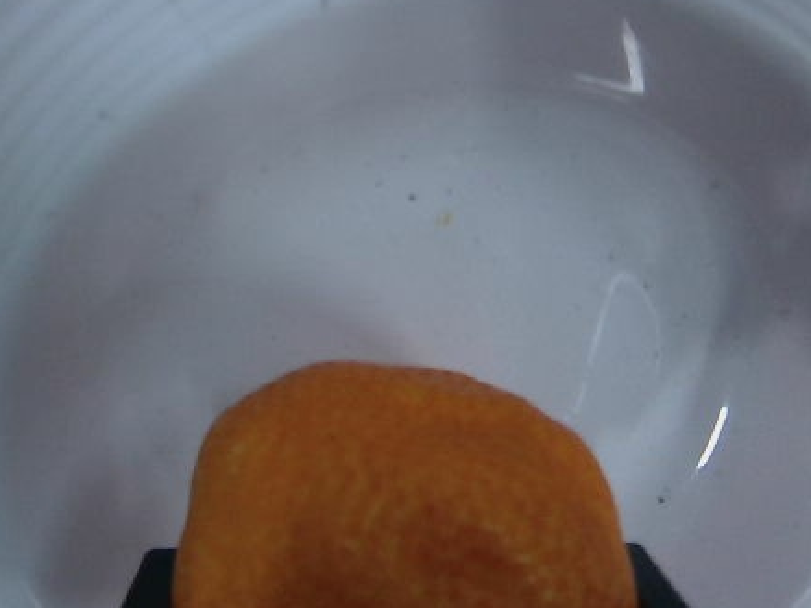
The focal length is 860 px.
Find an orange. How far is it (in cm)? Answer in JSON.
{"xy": [403, 542], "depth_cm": 12.5}
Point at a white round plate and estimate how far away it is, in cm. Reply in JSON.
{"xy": [531, 111], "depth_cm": 14.8}
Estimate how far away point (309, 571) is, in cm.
12.6
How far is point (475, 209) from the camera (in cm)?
16.1
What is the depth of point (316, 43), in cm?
12.4
